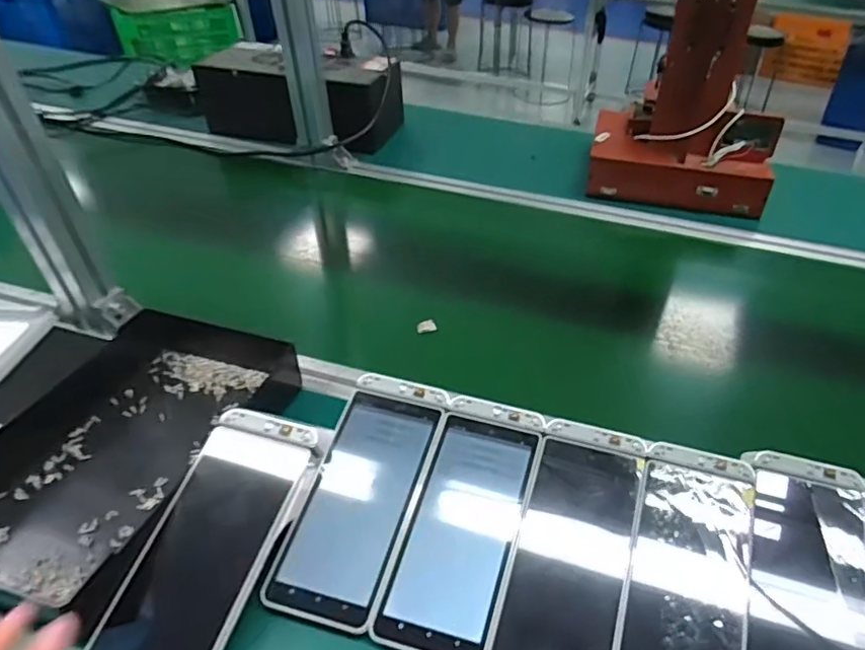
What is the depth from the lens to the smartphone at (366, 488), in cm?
43.2
